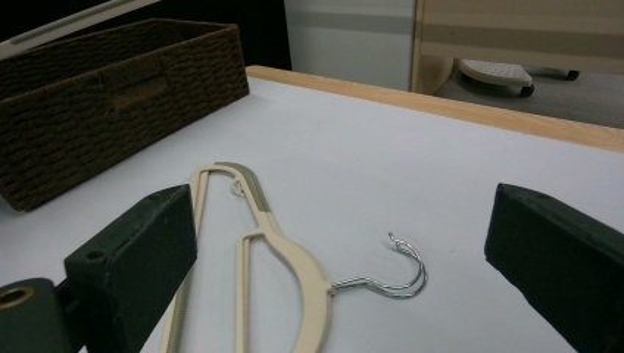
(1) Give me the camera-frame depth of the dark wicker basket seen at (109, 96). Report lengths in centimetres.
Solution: 40.6 cm
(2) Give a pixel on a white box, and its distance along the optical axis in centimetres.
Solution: no white box in view
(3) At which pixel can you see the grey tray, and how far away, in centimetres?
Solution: not visible
